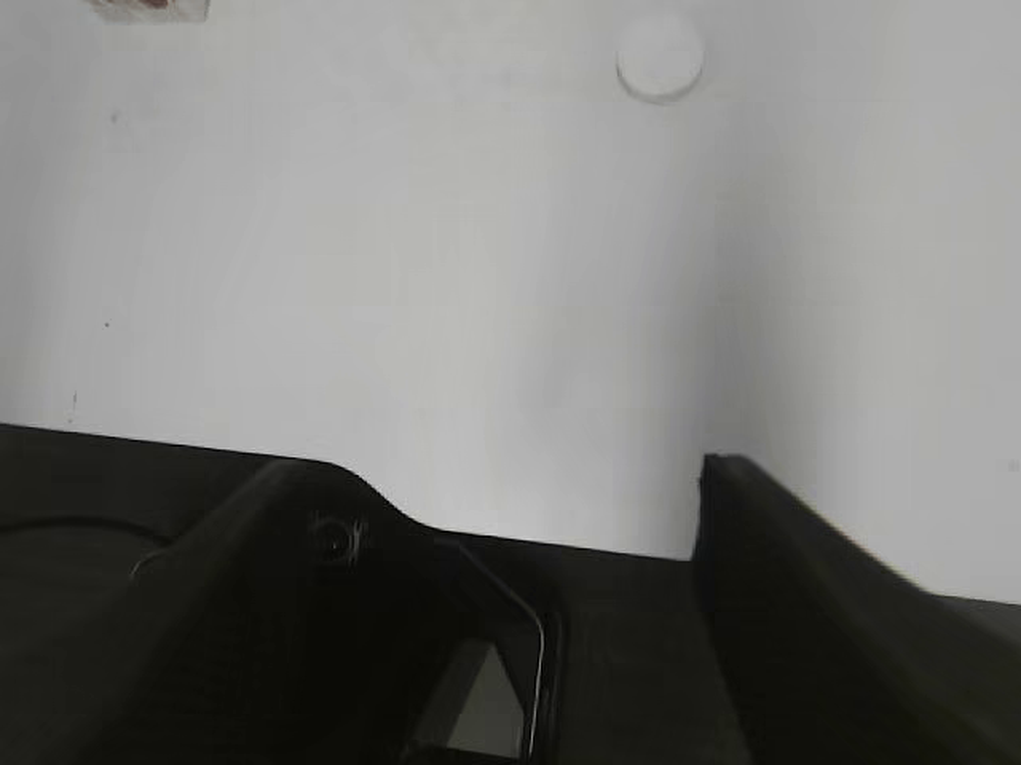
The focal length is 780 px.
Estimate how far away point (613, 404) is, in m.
0.355
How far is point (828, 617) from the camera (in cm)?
7.9
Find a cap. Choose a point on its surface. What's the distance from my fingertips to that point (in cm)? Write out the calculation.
Where the fingertips would meet: pixel (506, 517), depth ≈ 12.1 cm
Cap: pixel (661, 58), depth ≈ 36.9 cm
Ahead = object depth − fingertip depth = 36.9 − 12.1 = 24.8 cm
Right of the fingertips ≈ 7.0 cm
Down from the fingertips ≈ -16.4 cm
Total distance = √(ahead² + right² + down²) = √(24.8² + 7.0² + (-16.4)²) = 30.5 cm
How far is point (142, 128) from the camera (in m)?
0.396
